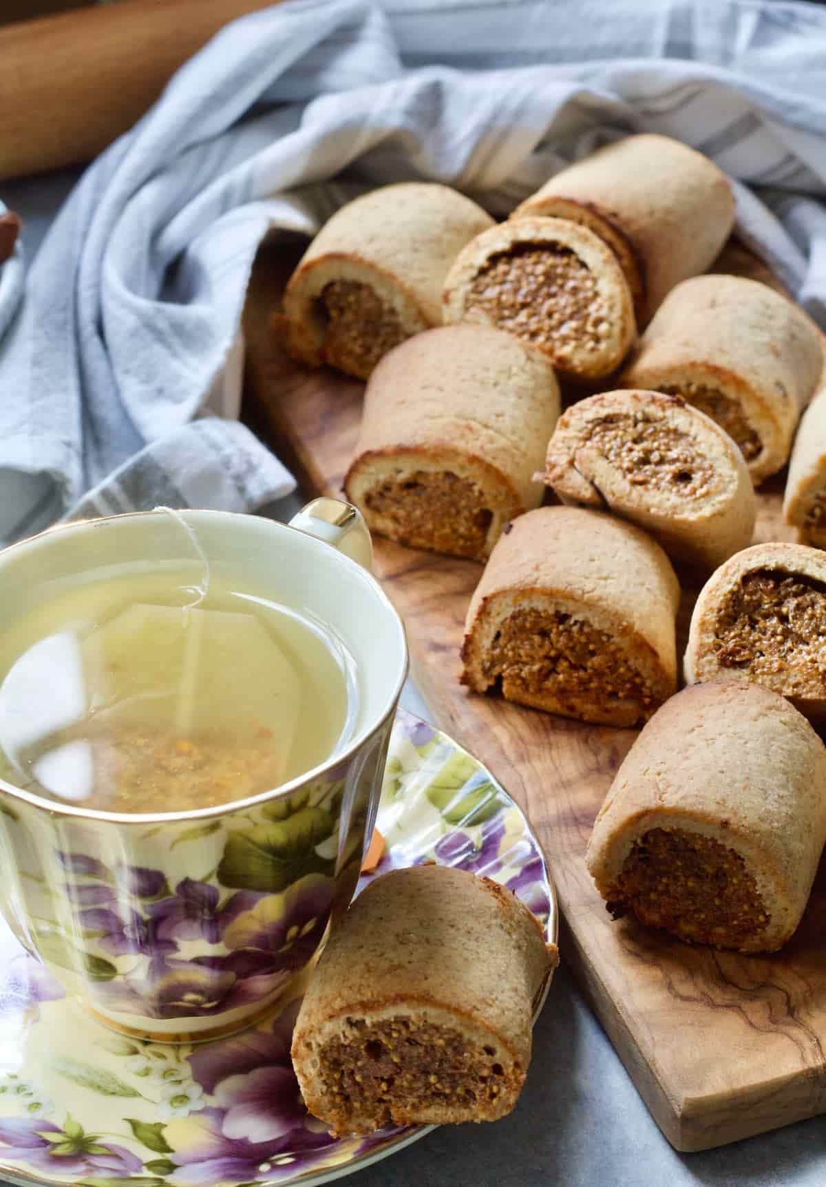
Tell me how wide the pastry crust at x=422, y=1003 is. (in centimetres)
4.7 cm
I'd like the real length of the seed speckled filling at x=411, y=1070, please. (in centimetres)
4.0 cm
